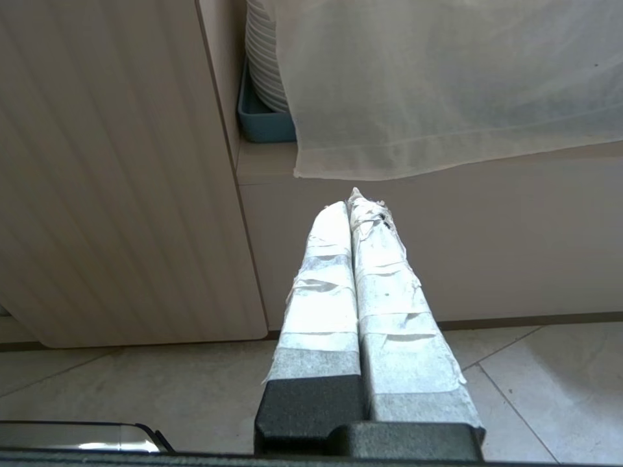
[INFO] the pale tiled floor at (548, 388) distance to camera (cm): 70.8
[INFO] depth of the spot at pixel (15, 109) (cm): 41.2
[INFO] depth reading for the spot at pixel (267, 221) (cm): 55.2
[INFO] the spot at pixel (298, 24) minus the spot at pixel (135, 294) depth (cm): -20.9
